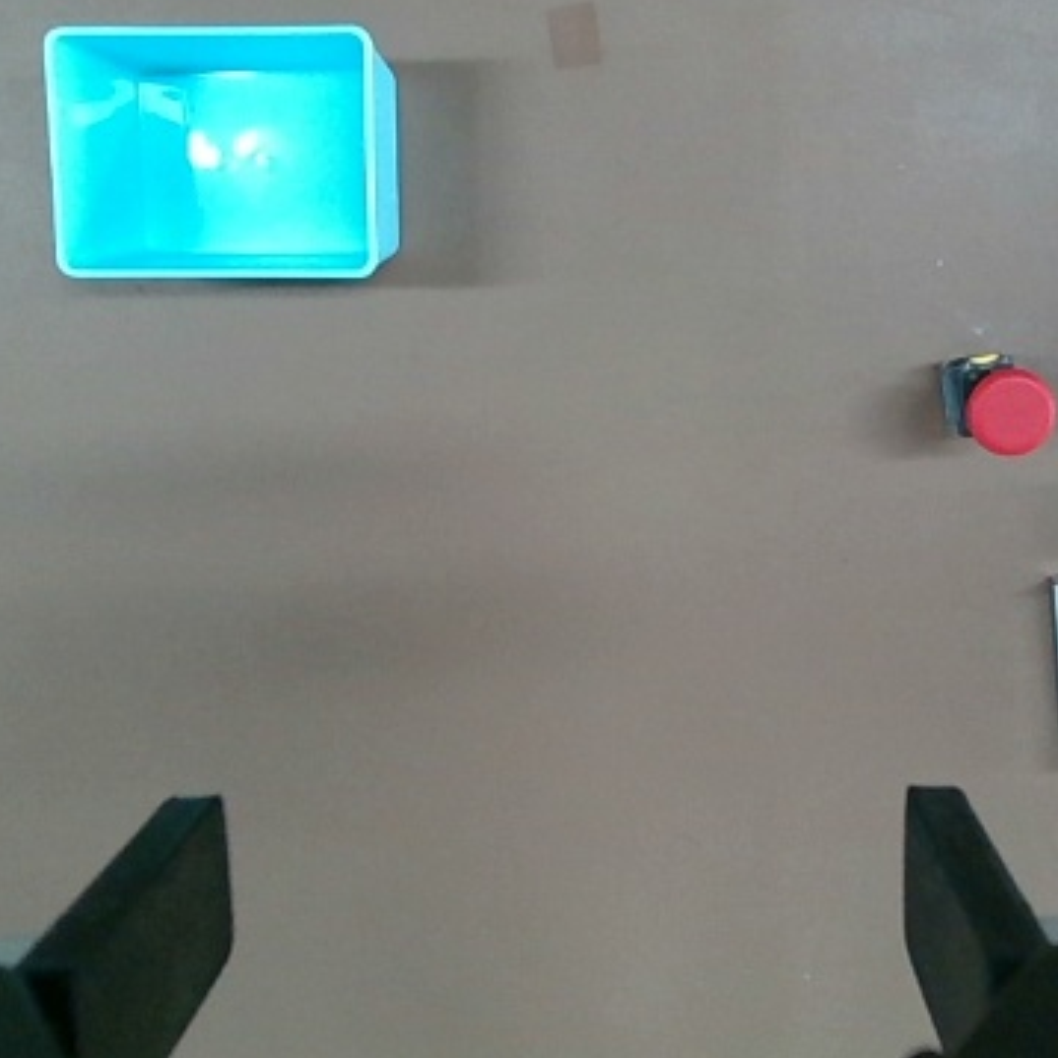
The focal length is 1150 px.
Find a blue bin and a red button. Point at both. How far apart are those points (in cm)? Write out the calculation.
Blue bin: pixel (217, 152), depth ≈ 56.9 cm
Red button: pixel (1012, 403), depth ≈ 50.0 cm
Gap across the image ≈ 39.3 cm
Depth gap = 56.9 - 50.0 = 6.9 cm
Total distance = √(gap across the image² + depth gap²) = √(39.3² + 6.9²) = 39.9 cm
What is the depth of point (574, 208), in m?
0.568
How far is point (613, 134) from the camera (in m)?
0.563
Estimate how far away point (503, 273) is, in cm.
57.3
